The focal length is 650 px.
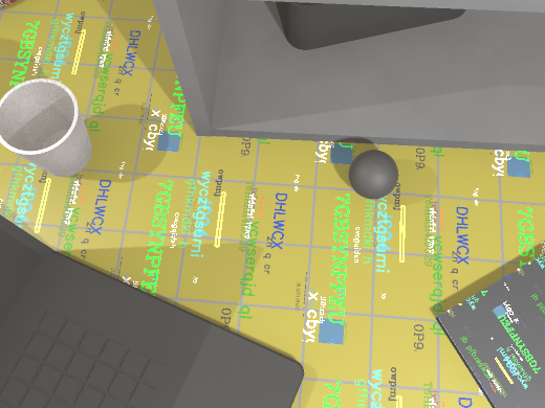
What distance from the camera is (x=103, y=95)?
2.026 ft

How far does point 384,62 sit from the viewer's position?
60.3 cm

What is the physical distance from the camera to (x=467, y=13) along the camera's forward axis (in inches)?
24.34

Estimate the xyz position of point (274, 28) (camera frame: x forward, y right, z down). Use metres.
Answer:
(0.619, 0.001, -0.169)

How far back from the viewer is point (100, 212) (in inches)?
22.81

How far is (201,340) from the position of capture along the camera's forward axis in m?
0.529

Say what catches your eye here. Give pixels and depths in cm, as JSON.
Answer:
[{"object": "cup", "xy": [42, 126], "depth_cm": 58.5}, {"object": "ball", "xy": [373, 174], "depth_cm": 54.0}]

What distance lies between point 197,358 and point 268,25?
31.4 centimetres

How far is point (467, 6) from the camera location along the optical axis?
0.392 meters

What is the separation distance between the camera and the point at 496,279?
0.550 metres

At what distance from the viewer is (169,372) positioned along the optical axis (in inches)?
20.55

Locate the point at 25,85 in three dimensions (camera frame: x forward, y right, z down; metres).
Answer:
(0.538, -0.205, -0.099)
